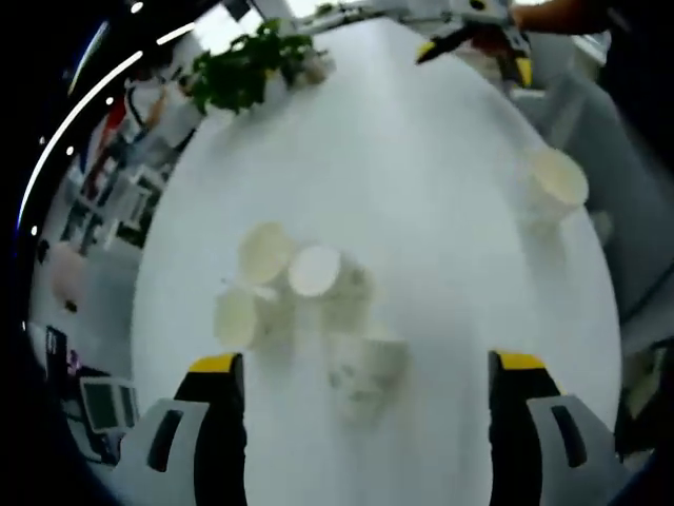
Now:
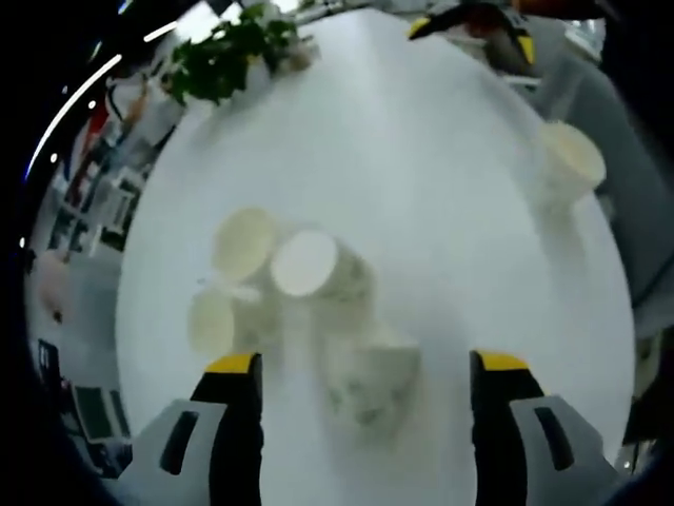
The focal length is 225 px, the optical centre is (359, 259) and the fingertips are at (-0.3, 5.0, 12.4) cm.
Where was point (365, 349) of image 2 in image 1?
[359, 343]
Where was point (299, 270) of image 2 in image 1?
[310, 277]
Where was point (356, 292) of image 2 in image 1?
[355, 295]
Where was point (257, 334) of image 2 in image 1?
[273, 327]
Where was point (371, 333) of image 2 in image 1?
[366, 329]
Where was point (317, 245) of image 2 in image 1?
[325, 257]
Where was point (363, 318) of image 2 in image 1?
[361, 317]
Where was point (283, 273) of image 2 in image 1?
[297, 278]
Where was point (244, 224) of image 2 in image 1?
[265, 236]
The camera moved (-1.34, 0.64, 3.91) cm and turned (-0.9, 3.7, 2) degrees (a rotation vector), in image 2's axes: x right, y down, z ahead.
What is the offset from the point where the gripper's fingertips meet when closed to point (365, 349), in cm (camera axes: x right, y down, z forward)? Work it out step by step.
Match in image 1: (359, 343)
Lens distortion: small
Corrected for the turn = (359, 343) rotated by (0.9, -3.7, -2) degrees = (347, 339)
Shift in x = 347 - 365 = -18 px
Pixels from centre = 347 - 359 = -12 px
Depth = (focal length * move right - pixels from centre * move ahead) / shift = (225 * (-1.34) - (-12) * 3.91) / (-18) = (-301.5 - (-46.92)) / (-18) = -254.58 / (-18) = 14.1 cm
Right of the camera ~ 0.4 cm
Down from the camera ~ 6.0 cm
Offset = (right, down, depth) - fingertips = (0.4, 6.0, 14.1) - (-0.3, 5.0, 12.4) = (0.7, 1.0, 1.7) cm
Between the fingers? no
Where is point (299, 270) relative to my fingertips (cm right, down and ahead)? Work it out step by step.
Match in image 1: (310, 277)
Lens distortion: small
Corrected for the turn = (310, 277) rotated by (0.9, -3.7, -2) degrees = (295, 276)
Shift in y = 276 - 270 = 6 px, too small to triangulate
Depth ~ 14.4 cm
Right of the camera = (x - centre x) * depth / focal length = (299 - 359) * 14.4 / 225 = -3.8 cm
Down from the camera = (y - centre y) * depth / focal length = (270 - 259) * 14.4 / 225 = 0.7 cm
Offset = (right, down, depth) - fingertips = (-3.8, 0.7, 14.4) - (-0.3, 5.0, 12.4) = (-3.5, -4.3, 2.0) cm
Between the fingers? no
